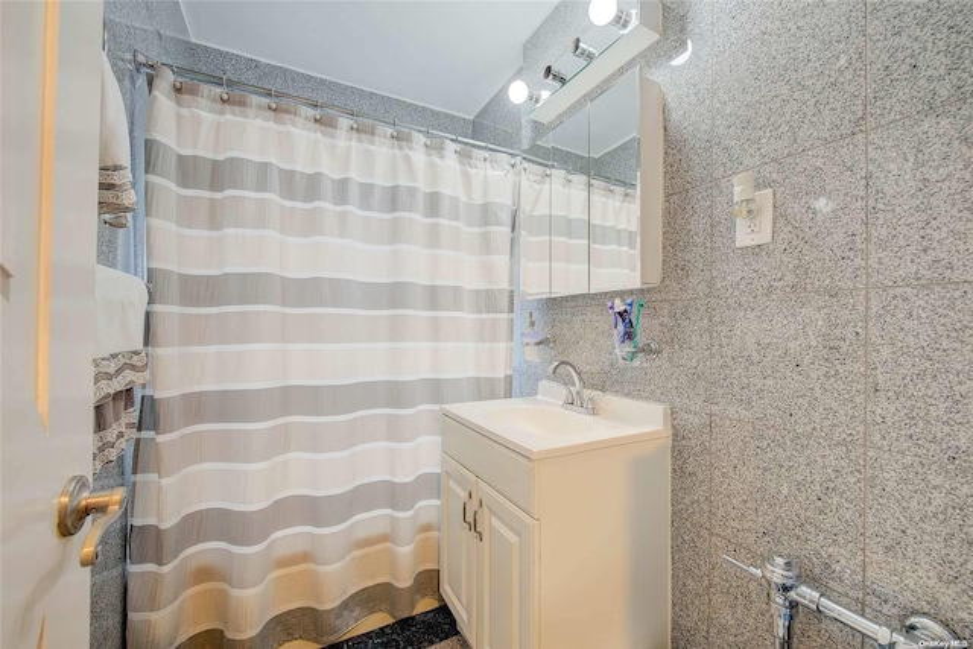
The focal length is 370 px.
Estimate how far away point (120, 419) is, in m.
0.862
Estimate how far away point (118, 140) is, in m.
0.750
